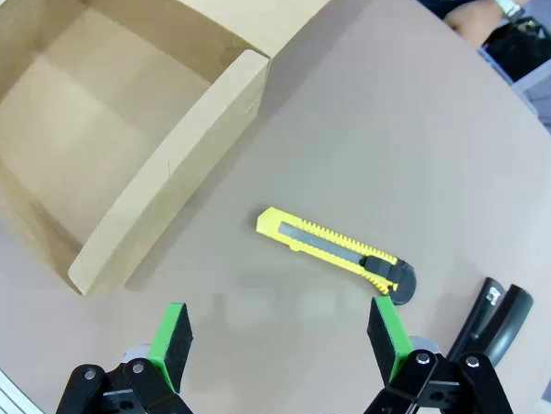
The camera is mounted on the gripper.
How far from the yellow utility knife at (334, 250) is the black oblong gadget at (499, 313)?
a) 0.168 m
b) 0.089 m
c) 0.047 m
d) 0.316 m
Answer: a
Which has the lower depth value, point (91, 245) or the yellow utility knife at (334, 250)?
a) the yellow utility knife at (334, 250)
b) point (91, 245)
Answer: b
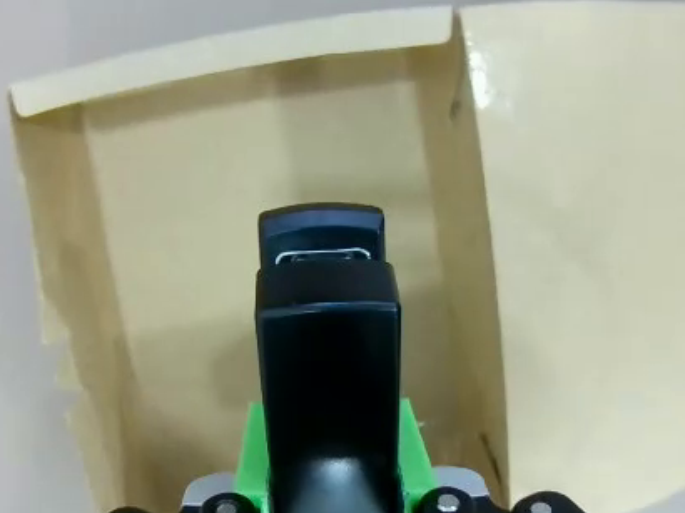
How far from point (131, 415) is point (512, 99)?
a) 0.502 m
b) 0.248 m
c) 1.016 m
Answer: b
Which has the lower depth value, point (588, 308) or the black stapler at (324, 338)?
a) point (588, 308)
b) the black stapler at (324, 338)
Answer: b
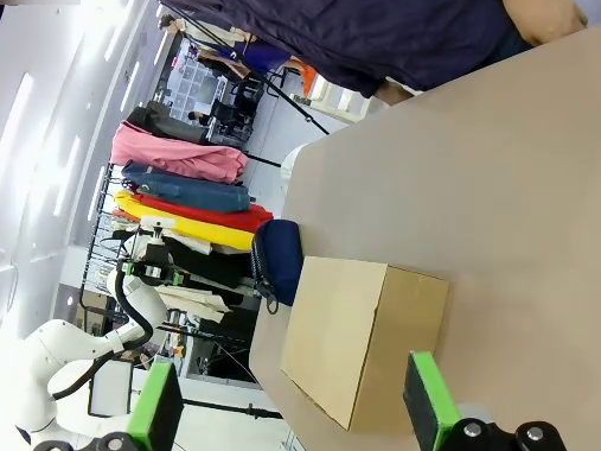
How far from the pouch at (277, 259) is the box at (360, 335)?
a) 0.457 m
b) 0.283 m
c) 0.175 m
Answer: a
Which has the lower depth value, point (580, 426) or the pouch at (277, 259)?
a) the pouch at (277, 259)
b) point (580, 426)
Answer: b
